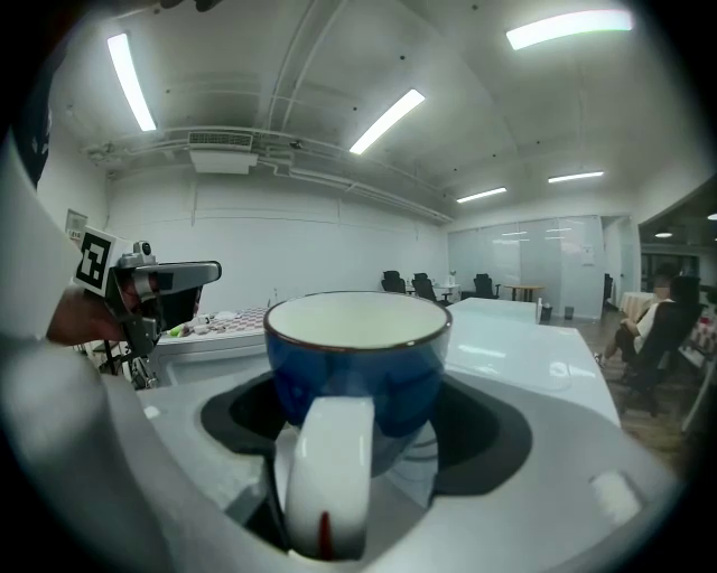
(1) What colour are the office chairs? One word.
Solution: Black
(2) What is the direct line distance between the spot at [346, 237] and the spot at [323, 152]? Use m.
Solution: 1.74 metres
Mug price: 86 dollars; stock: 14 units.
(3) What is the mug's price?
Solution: The mug's price is 86 dollars.
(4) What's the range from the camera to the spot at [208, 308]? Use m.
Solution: 2.27 metres
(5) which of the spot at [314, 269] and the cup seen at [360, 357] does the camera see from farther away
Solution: The spot at [314, 269]
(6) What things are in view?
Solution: There is a cup, a gripper, tables, office chairs, ceiling lights and a seated person.
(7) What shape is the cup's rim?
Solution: The cup's rim is round.
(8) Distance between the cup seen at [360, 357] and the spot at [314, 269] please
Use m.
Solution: 3.33 metres
